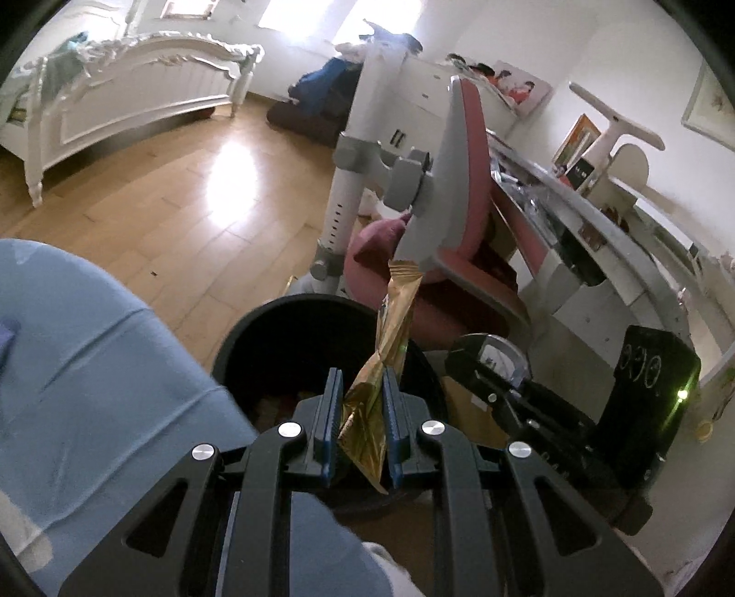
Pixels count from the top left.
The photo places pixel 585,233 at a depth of 25.9 cm.
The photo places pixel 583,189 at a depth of 65.6 cm.
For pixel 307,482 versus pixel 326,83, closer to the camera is pixel 307,482.
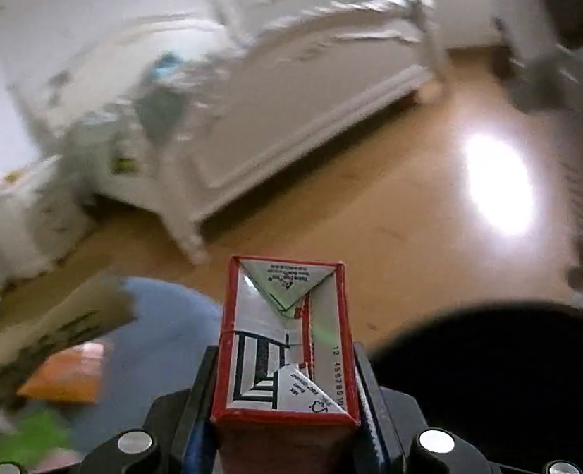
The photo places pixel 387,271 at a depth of 123.9 cm.
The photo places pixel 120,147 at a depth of 192.5 cm.
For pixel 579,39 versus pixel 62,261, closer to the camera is pixel 579,39.
